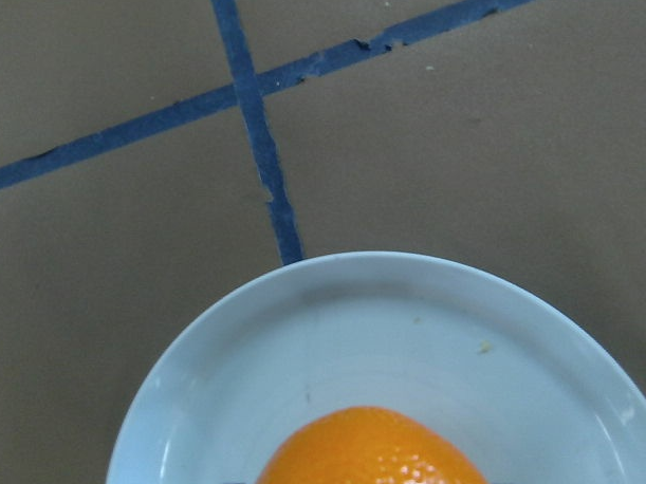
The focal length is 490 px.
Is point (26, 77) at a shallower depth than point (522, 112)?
no
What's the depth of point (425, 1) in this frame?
Around 19.0 cm.
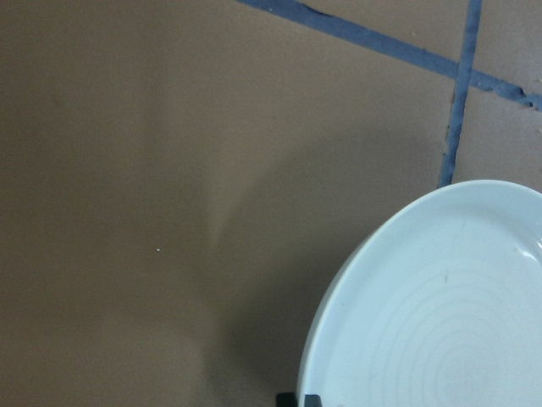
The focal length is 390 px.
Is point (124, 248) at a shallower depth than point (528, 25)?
yes
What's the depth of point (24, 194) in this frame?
Around 15.0 cm.
